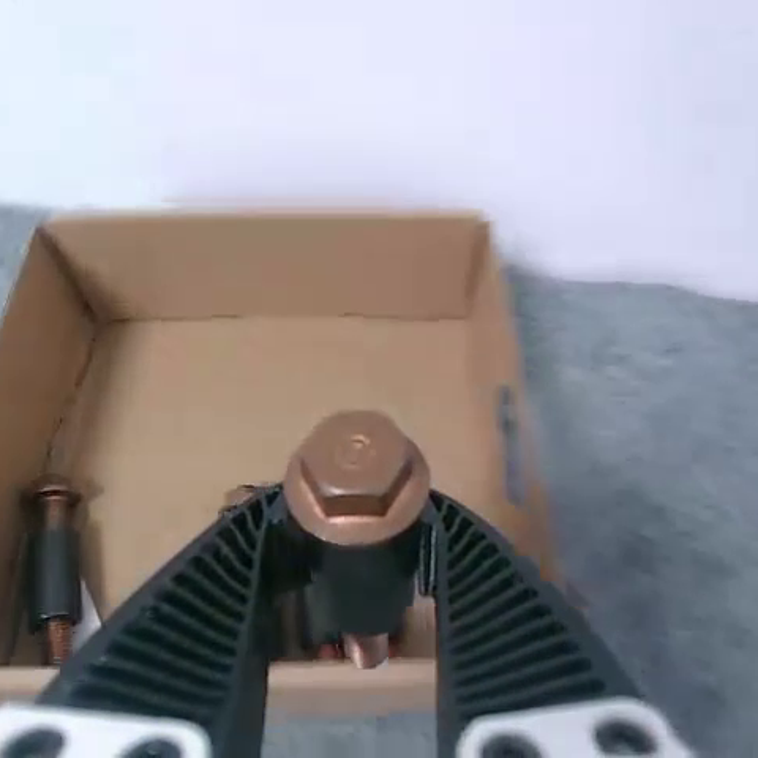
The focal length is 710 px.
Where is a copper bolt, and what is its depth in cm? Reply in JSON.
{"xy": [359, 477], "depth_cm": 10.9}
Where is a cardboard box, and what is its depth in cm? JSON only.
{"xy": [169, 354], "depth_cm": 34.5}
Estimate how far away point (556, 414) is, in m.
0.340
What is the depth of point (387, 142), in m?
0.351
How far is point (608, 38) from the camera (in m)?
0.296
